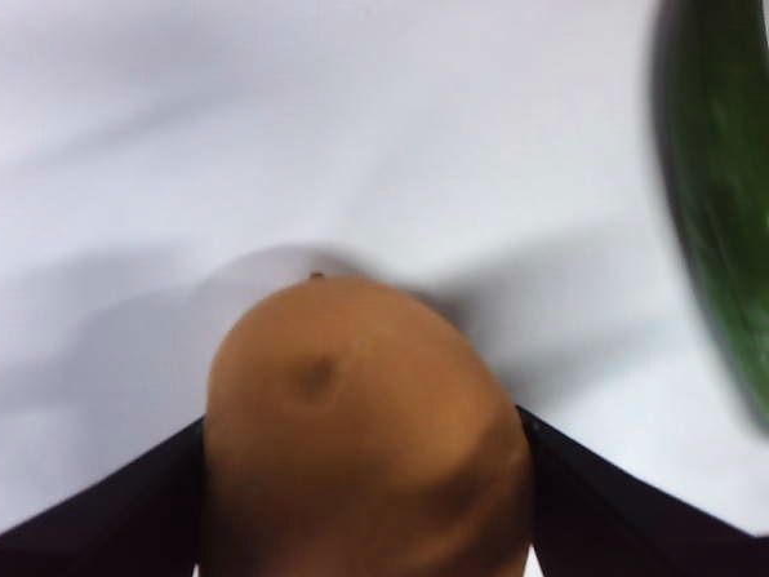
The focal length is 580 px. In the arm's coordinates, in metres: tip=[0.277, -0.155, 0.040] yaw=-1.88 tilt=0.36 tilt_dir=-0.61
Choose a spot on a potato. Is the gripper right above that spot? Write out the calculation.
Potato: pixel (363, 452)
Where the gripper would land: (365, 429)
Error right in the image ≈ -0.005 m
Error up in the image ≈ 0.006 m (measured parallel to the ground, though from here the point appears below the landing spot)
Image right, in the arm's axes = (cos(yaw), sin(yaw)) = (cos(-1.88), sin(-1.88)) = (-0.304, -0.953)
Image up, in the arm's axes = (-sin(yaw), cos(yaw)) = (0.953, -0.304)
Move = error right * image right + error up * image up = -0.005 * (-0.304, -0.953) + 0.006 * (0.953, -0.304) = (0.007, 0.003) m
Target = tip + move = (0.277, -0.155) + (0.007, 0.003) = (0.284, -0.152) m
Distance to move = sqrt(0.007^2 + 0.003^2) = 0.008 m
Lined up (within 0.02 m)? 0.008 < 0.02, so yes
